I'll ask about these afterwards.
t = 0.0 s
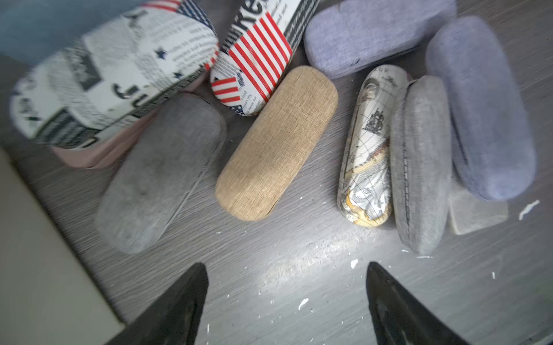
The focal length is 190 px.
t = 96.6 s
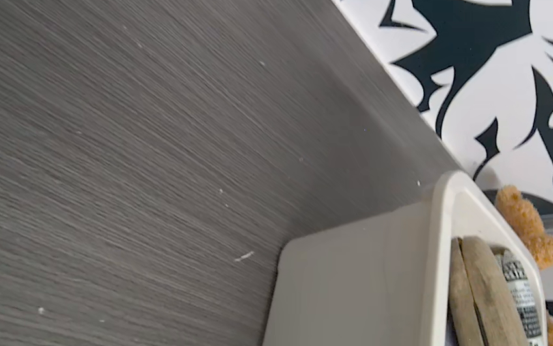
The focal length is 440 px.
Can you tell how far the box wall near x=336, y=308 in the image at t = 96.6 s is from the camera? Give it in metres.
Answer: approx. 0.320 m
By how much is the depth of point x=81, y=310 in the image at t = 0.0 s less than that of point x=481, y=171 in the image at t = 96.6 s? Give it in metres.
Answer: 0.622 m
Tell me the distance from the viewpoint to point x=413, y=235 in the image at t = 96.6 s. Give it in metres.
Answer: approx. 0.297 m
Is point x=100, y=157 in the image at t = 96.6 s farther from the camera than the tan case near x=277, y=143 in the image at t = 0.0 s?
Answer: yes
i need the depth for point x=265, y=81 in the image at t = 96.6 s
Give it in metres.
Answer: approx. 0.436 m
